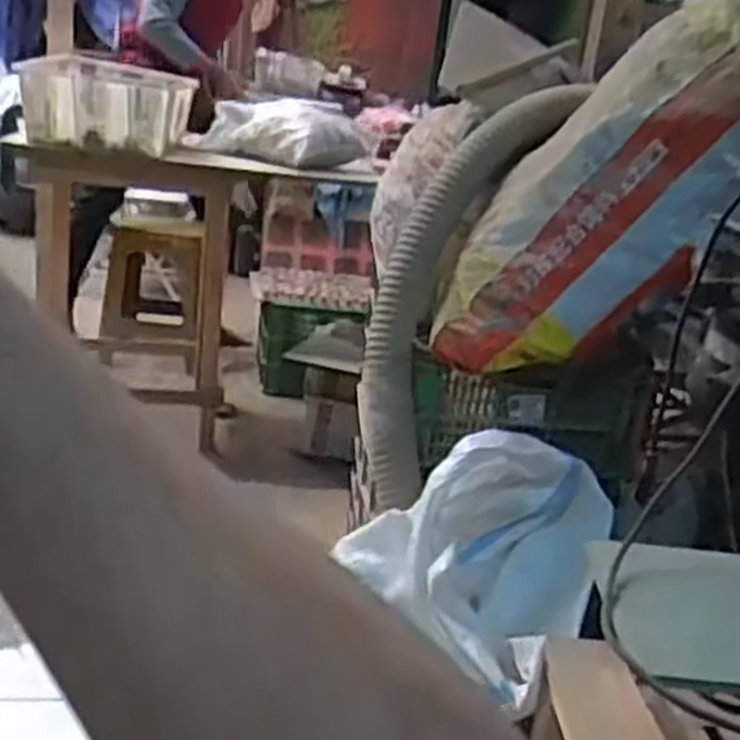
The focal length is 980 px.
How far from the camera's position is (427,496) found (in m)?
1.33

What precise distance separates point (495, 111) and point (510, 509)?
0.66 meters

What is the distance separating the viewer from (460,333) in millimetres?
1462

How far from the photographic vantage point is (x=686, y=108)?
129.6cm

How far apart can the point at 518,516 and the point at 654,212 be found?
1.543 feet

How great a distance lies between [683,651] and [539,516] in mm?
642

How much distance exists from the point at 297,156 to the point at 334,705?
239.5 centimetres

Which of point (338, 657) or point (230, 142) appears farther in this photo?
point (230, 142)

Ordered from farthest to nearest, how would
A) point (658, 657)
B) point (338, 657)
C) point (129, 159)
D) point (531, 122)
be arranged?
point (129, 159), point (531, 122), point (658, 657), point (338, 657)

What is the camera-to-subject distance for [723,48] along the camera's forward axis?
130.2 centimetres

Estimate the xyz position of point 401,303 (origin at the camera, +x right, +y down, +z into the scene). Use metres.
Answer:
(0.050, -0.102, 1.524)

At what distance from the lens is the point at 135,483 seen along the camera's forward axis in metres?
0.24

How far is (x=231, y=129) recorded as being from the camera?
269.4 centimetres

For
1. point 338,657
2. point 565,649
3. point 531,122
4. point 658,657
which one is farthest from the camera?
point 531,122

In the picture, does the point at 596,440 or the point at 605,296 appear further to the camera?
the point at 596,440

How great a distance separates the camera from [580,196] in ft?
4.53

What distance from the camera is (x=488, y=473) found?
136.7 cm

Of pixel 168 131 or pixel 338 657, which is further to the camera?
pixel 168 131

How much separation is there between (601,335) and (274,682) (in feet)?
4.38

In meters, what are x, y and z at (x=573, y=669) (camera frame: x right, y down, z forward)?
(0.243, 0.358, 1.151)

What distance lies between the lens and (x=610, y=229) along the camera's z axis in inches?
54.47

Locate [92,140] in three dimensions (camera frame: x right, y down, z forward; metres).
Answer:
(-0.663, -0.547, 2.429)

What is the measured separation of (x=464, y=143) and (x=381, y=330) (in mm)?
334
